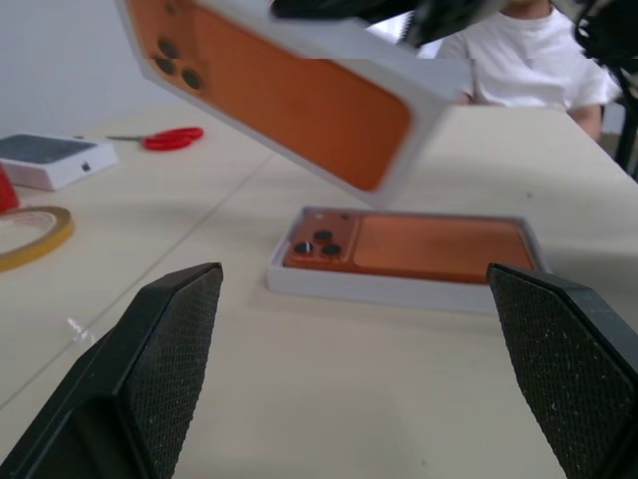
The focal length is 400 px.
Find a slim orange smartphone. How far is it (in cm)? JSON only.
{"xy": [384, 239], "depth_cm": 27.6}
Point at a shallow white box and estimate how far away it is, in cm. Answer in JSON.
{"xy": [369, 288], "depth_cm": 24.8}
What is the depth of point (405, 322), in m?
0.233
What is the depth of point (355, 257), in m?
0.258
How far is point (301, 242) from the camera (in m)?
0.271
